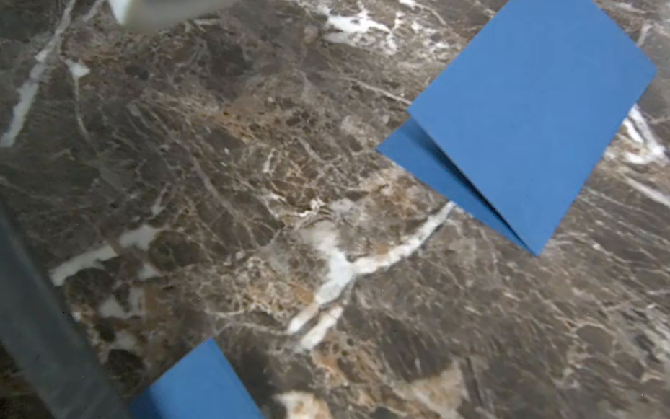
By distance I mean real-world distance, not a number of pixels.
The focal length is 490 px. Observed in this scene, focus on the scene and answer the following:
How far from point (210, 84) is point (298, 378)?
0.111 metres

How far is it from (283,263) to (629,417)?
0.097 meters

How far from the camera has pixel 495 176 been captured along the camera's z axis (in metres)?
0.156

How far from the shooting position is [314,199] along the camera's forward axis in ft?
0.509

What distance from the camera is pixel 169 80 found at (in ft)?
0.593

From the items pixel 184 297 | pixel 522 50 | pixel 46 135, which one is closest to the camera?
pixel 184 297

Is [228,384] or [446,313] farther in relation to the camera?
[446,313]

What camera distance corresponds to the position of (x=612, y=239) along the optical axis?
163 millimetres

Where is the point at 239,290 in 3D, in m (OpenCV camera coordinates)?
(-0.027, 0.021, 0.131)

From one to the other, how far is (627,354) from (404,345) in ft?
0.204

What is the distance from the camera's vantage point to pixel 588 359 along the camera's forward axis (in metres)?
0.135

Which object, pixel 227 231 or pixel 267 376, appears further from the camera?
pixel 227 231

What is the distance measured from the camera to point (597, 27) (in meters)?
0.212

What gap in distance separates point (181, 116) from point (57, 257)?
64mm

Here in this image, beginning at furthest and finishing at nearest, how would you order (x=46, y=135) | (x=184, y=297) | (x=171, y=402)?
(x=46, y=135) > (x=184, y=297) > (x=171, y=402)

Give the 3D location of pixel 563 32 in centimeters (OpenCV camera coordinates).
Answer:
(8.6, -6.2, 20.1)

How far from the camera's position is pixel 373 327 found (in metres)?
0.130

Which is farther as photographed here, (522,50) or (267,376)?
(522,50)

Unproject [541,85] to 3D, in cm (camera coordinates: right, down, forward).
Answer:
(7.1, -3.9, 18.2)

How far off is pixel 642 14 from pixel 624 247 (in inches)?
5.82

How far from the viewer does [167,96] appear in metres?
0.175

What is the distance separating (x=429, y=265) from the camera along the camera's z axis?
146 mm
